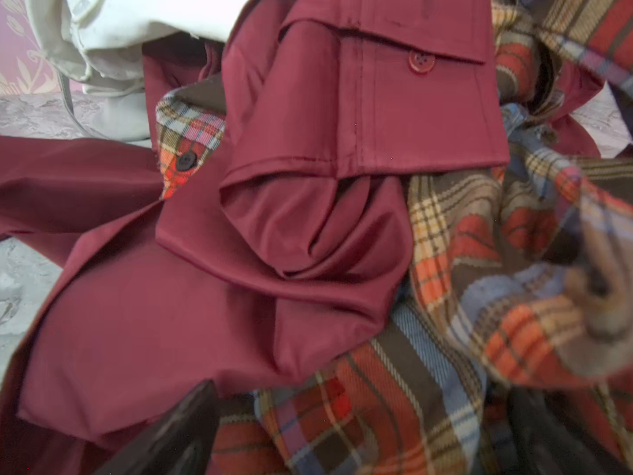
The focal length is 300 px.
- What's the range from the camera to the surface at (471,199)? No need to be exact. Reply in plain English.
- The camera is 10 cm from the surface at (471,199).
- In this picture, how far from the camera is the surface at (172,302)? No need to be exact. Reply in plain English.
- Maybe 12 cm.
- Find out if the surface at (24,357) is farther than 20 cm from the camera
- No.
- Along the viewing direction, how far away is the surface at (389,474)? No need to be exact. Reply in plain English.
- About 8 cm from the camera.
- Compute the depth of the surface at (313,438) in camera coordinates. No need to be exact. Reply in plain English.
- Around 10 cm.
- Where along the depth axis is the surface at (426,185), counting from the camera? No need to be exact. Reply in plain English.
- I'd say 11 cm.
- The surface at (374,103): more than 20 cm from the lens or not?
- No.
